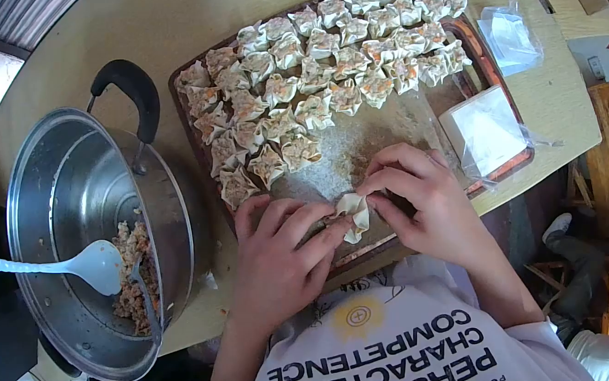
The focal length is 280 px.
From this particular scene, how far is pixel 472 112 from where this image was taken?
0.815 ft

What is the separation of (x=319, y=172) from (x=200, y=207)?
0.138 m

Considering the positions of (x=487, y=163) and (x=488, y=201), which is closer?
(x=487, y=163)

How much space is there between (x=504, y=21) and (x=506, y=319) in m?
0.408

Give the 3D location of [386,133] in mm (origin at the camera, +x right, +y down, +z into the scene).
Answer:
(85, -61, 287)

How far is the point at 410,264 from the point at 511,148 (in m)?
0.189

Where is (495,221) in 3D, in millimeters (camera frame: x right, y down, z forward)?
(1053, 160, 1305)

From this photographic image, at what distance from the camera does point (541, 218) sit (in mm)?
1222

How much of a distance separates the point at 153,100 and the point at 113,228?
0.790 feet

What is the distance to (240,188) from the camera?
27.8 centimetres

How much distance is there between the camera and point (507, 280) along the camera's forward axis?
242 mm

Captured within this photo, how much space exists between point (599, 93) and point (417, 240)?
1.503 metres

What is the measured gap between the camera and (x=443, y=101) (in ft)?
0.925

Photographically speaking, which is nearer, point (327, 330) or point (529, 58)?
point (327, 330)

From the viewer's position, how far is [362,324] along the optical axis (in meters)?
0.229

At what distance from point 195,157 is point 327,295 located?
0.723 feet

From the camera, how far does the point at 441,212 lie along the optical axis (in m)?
0.217

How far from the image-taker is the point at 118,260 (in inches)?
12.39

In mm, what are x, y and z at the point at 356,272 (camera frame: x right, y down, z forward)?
(59, 94, 311)

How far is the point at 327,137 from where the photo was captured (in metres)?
0.290
